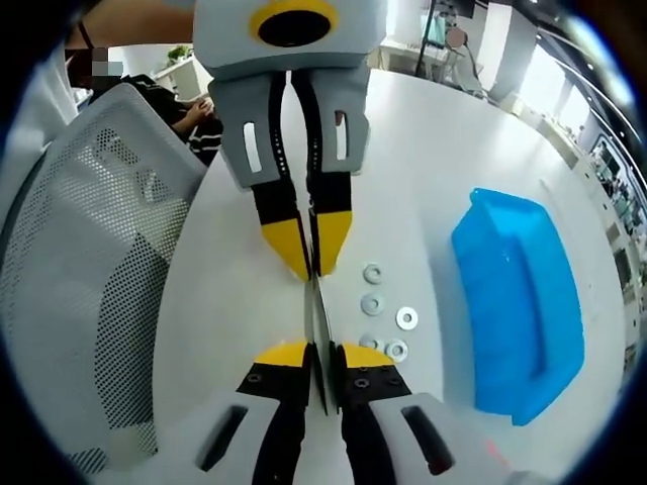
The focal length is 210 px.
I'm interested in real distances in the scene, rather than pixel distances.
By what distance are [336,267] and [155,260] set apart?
16.9cm

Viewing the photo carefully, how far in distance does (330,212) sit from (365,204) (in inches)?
2.94

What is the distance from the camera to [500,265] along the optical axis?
4.00 inches

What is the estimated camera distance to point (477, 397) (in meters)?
0.096

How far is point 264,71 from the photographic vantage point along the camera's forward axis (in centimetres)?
6.9

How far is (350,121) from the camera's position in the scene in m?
0.094

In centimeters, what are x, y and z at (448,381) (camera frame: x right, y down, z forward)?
(8.4, 9.2, 10.8)

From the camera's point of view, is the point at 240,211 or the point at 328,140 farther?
the point at 240,211

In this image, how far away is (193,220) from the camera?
0.167 meters

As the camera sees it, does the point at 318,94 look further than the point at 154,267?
No

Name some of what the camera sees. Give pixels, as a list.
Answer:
- blue container [516,304]

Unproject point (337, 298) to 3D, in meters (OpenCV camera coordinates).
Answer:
(0.008, 0.033, 0.138)

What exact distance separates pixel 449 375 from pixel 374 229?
12.6 centimetres

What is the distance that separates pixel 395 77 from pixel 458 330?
630 millimetres

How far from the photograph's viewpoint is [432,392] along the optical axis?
0.345 feet

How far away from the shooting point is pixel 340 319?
0.131 m

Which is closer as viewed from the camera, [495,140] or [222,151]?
[222,151]

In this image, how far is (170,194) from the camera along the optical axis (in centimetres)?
17.8
